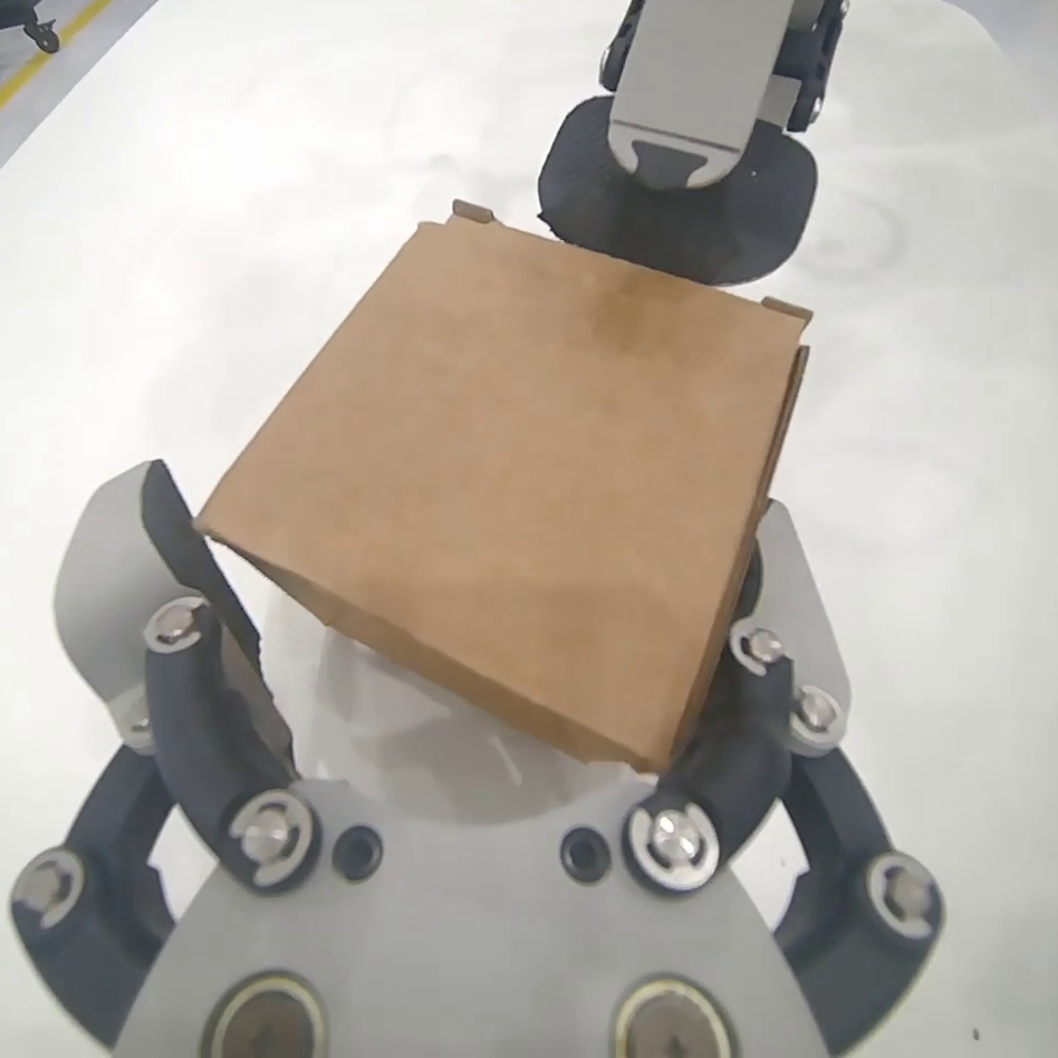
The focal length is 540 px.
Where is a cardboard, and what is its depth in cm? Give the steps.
Position in the image: (518, 470)
Edge pixels: (280, 404), (749, 552)
Size in pixels = √((749 − 280)² + (552 − 404)²) = 492 px
Real size ≈ 8.7 cm
Distance = focal length × real size / size in pixels = 540 × 8.7 / 492 = 9.5 cm
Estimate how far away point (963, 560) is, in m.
0.16
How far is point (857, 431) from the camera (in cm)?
18.3
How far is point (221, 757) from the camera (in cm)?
6.9
